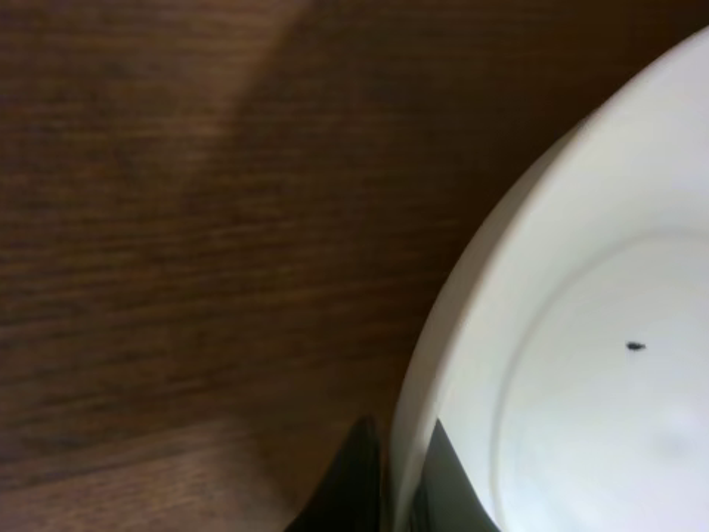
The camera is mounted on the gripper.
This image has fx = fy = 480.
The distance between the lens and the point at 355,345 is 115 mm.
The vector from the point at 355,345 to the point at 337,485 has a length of 51 mm.
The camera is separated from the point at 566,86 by 130 mm.
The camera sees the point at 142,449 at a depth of 103 mm.
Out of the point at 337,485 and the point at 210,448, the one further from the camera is the point at 210,448.
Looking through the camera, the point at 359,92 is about 114 mm away.
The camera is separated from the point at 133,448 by 103 mm.
